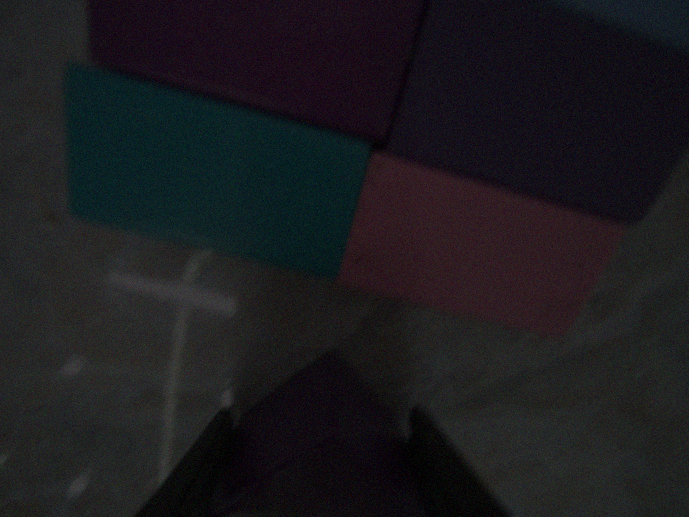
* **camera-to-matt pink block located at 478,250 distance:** 3 inches
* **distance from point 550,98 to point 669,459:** 6 inches
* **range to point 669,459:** 5 inches
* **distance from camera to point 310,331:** 4 inches
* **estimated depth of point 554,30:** 2 inches
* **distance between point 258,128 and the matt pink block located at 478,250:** 2 inches
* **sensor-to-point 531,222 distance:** 3 inches
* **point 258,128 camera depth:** 2 inches
